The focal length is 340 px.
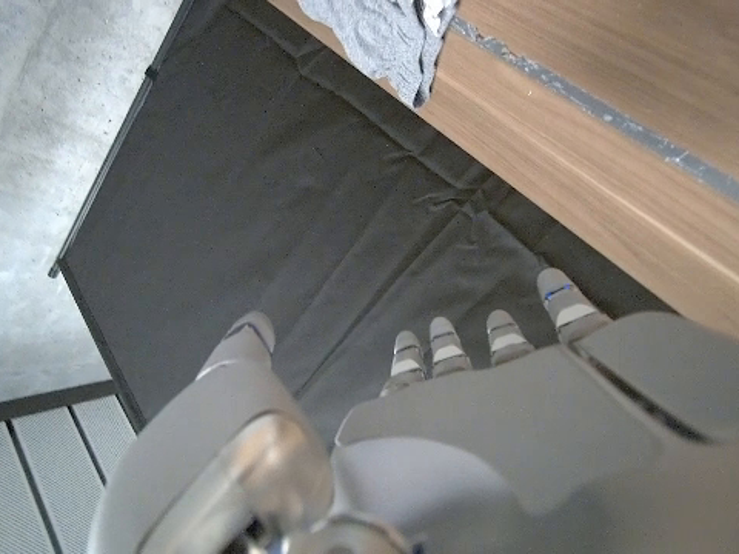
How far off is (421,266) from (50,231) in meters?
1.094

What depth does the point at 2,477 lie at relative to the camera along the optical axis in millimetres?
1109

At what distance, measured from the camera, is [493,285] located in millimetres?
499

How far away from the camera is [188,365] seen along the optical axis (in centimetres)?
68.9

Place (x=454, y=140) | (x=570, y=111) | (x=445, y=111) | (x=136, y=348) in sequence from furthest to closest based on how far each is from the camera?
(x=136, y=348) > (x=454, y=140) > (x=445, y=111) > (x=570, y=111)

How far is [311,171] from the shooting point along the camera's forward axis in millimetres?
612

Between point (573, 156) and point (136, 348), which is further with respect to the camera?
point (136, 348)

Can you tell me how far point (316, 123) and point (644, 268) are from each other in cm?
51.6

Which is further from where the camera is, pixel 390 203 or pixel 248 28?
pixel 248 28

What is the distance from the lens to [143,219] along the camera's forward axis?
2.563 ft

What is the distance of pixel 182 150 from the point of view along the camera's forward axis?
2.443ft

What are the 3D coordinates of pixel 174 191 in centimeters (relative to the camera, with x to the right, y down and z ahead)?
(-43.9, -17.5, 74.6)

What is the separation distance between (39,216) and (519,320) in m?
1.215

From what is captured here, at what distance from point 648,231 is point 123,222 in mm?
987

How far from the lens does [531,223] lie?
489 mm

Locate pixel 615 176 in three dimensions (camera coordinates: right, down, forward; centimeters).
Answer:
(19.3, -7.3, 28.7)

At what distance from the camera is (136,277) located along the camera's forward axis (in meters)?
0.776

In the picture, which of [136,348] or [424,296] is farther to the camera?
[136,348]

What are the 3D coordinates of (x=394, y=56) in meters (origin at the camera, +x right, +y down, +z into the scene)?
(0.026, -0.219, 0.383)

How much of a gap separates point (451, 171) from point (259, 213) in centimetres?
35.6

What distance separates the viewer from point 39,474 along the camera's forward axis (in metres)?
1.162

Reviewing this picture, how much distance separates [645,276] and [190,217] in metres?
0.777

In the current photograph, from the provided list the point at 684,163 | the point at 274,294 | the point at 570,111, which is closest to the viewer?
the point at 684,163
